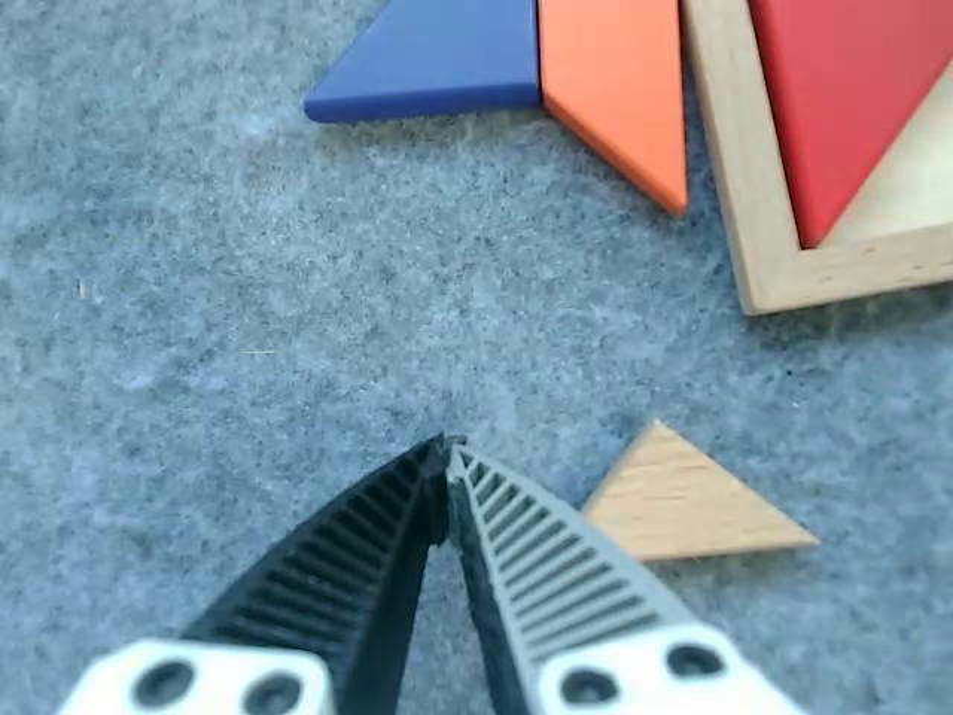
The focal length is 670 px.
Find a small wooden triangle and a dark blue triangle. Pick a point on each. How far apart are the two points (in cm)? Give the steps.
Small wooden triangle: at (687, 504), depth ≈ 11.5 cm
Dark blue triangle: at (431, 60), depth ≈ 12.6 cm
Gap across the image ≈ 9.2 cm
Depth gap = 12.6 - 11.5 = 1.1 cm
Distance = √(gap across the image² + depth gap²) = √(9.2² + 1.1²) = 9.3 cm
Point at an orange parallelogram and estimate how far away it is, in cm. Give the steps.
Position in the image: (618, 82)
Opposite edges: (548, 108), (683, 103)
Size in the image = √((683 - 548)² + (108 - 103)²) = 135 px
Real size ≈ 2.4 cm
Distance = focal length × real size / size in the image = 670 × 2.4 / 135 = 11.9 cm
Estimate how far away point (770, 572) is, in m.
0.119
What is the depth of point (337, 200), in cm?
13.4
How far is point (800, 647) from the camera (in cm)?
11.8
